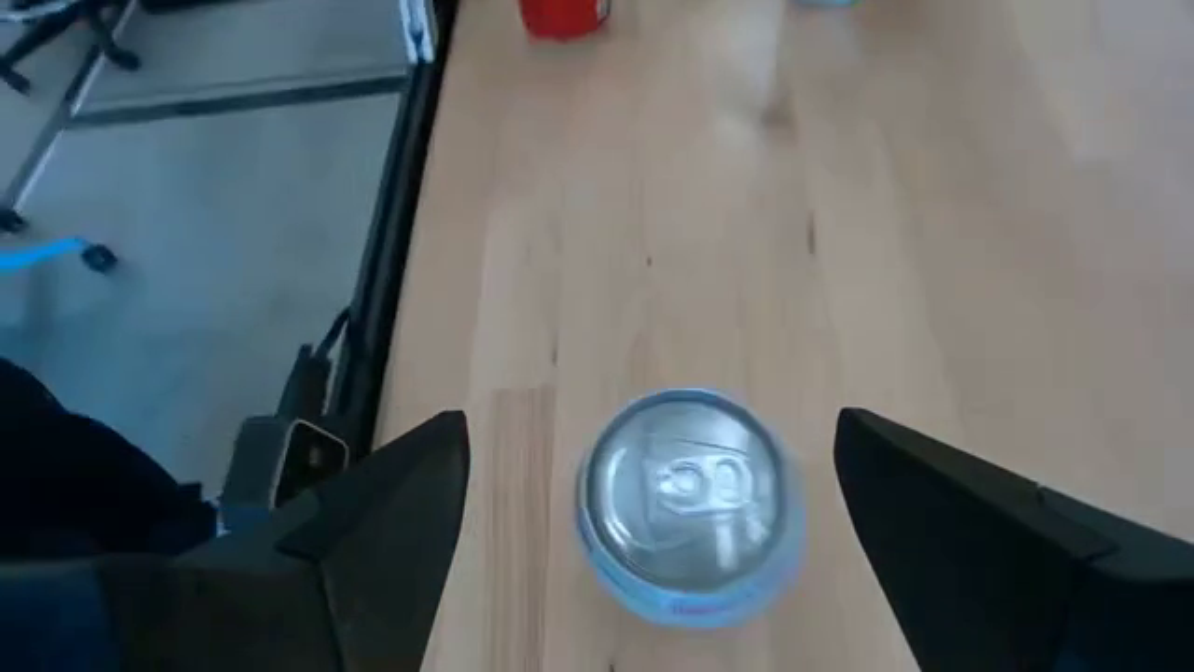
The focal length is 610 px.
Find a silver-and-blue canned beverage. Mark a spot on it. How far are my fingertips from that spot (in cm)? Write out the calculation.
Where the fingertips would meet: pixel (654, 439), depth ≈ 10.9 cm
Silver-and-blue canned beverage: pixel (691, 497), depth ≈ 15.6 cm
Ahead = object depth - fingertip depth = 15.6 - 10.9 = 4.7 cm
Right of the fingertips ≈ 1.4 cm
Down from the fingertips ≈ 2.3 cm
Distance = √(ahead² + right² + down²) = √(4.7² + 1.4² + 2.3²) = 5.4 cm
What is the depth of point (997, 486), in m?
0.074
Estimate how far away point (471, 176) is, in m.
0.387
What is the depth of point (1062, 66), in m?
0.356
